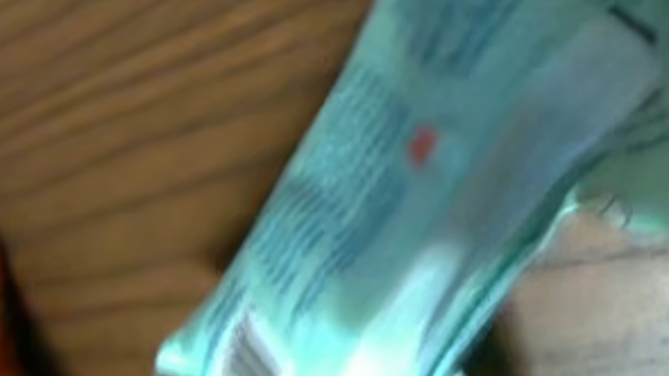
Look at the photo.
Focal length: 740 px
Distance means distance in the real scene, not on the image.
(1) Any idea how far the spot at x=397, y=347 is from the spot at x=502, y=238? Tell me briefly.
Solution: About 2.5 centimetres apart.
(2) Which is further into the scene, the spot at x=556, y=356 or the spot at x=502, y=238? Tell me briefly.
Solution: Probably the spot at x=556, y=356.
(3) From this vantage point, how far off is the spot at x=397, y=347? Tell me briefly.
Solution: About 11.1 centimetres.
